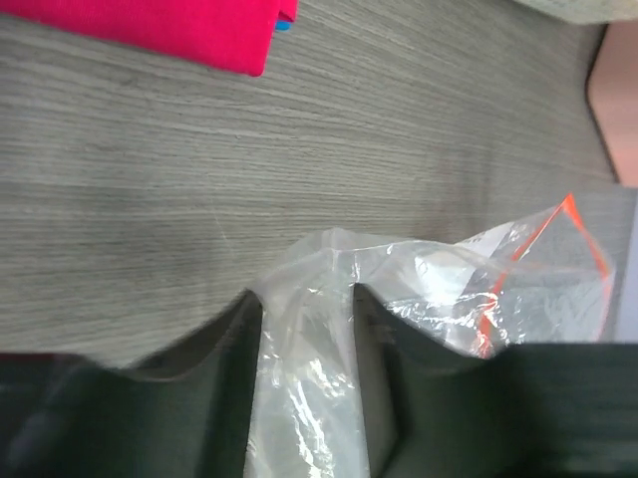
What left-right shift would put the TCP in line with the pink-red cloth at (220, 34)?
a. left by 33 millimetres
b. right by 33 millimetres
a.

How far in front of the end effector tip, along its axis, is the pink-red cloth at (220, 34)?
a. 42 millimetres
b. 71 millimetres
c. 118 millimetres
b.

